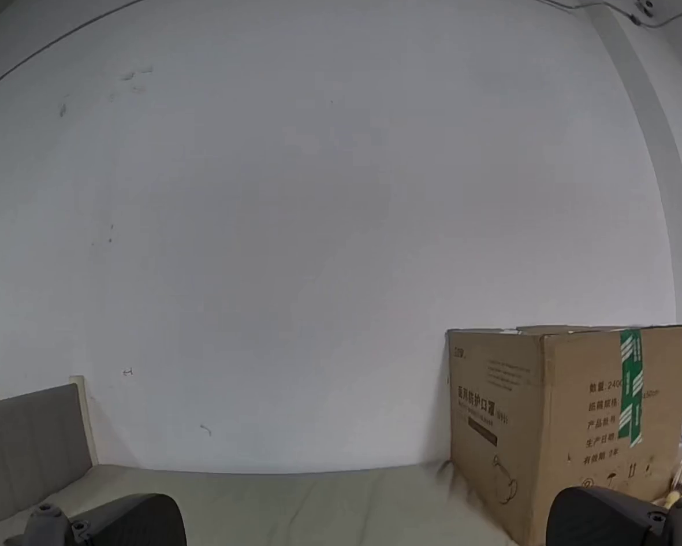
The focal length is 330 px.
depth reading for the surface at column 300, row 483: 932 mm
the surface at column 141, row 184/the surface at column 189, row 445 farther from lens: The surface at column 141, row 184
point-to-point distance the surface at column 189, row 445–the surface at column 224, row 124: 1284 mm
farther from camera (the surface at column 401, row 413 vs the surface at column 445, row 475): The surface at column 401, row 413
